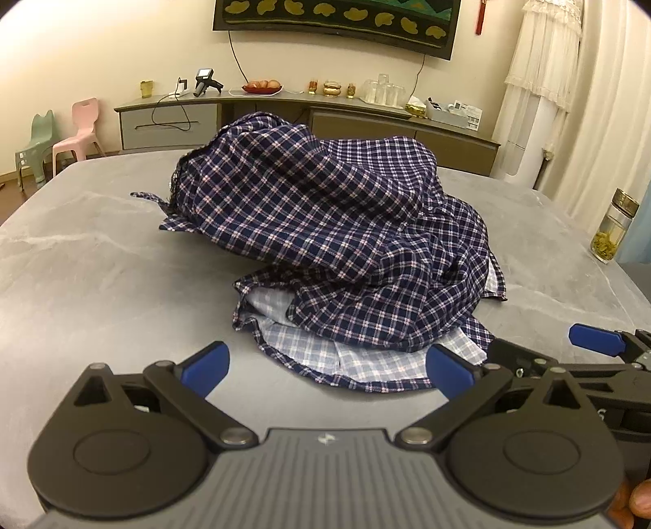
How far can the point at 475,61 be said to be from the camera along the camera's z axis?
1.560 metres

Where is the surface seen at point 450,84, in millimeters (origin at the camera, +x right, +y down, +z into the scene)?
(879, -1379, 1684)

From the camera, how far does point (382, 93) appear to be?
166.4 cm

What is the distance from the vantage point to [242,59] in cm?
142.9

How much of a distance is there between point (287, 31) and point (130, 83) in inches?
40.44

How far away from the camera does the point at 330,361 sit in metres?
0.219

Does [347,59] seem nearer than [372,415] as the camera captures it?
No

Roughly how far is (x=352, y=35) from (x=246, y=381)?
1973mm

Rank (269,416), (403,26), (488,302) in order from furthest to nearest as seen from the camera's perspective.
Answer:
(403,26), (488,302), (269,416)

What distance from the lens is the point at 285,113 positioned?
4.826ft

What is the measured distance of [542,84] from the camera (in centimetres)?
125.9

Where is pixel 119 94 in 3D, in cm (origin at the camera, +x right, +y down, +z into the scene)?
(-132.4, -118.8, 132.5)

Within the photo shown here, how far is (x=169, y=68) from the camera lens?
4.386 ft

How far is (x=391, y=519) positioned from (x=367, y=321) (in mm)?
188

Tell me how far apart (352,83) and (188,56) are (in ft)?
3.464

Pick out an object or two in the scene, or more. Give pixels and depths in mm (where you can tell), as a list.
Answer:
- plaid shirt (337, 252)
- grey table (94, 277): 245 mm

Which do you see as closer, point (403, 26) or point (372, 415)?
point (372, 415)

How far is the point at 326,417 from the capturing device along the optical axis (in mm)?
190
